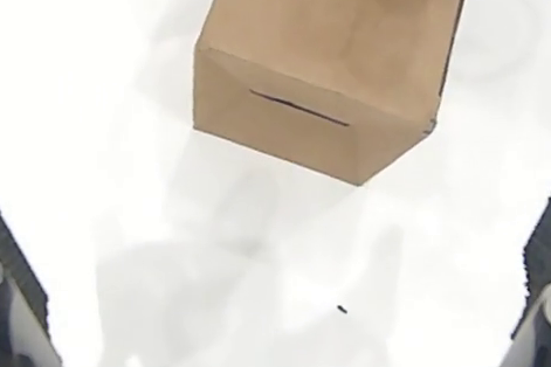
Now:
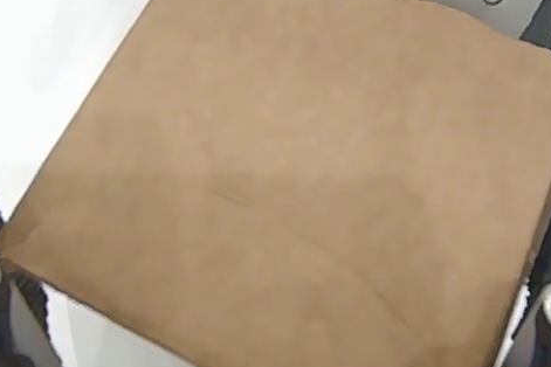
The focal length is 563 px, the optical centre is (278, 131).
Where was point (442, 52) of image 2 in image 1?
out of view
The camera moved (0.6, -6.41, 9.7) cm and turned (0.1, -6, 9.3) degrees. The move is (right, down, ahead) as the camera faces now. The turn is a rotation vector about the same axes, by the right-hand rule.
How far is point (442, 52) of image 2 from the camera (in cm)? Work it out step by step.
Same point in image 1: out of view, so can't triangulate
Depth by eye ≈ 10.3 cm
